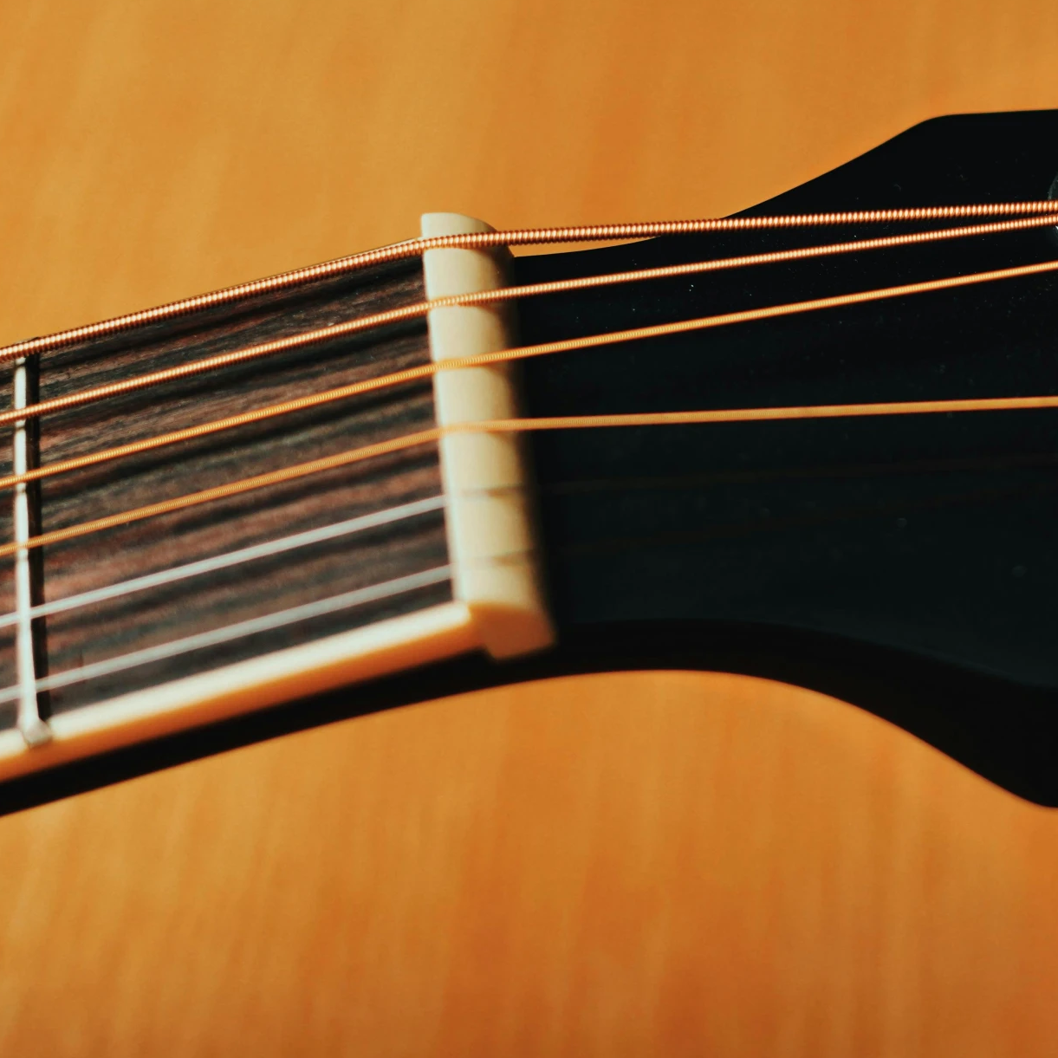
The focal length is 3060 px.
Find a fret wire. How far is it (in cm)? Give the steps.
Location: (28, 563)
Edge pixels: (19, 360), (32, 743)
Span in the image = √((32 − 19)² + (743 − 360)²) = 383 px
Actual span ≈ 3.5 cm
Distance from the camera = focal length × actual span ÷ span in the image = 3060 × 3.5 ÷ 383 = 28.0 cm
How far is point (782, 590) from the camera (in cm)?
27.7
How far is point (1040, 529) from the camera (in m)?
0.278
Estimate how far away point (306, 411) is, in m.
0.289
